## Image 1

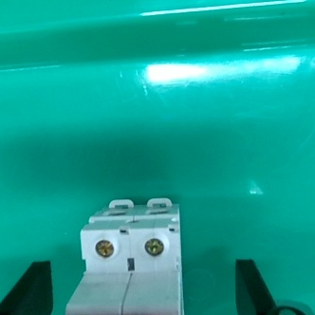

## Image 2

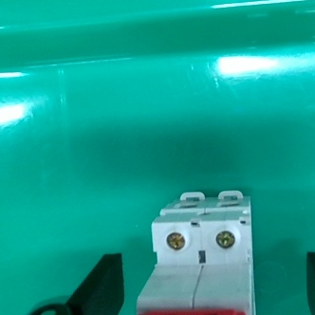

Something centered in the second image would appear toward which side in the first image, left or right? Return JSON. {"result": "left"}
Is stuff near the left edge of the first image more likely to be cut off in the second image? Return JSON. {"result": "no"}
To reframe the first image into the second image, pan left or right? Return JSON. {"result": "left"}
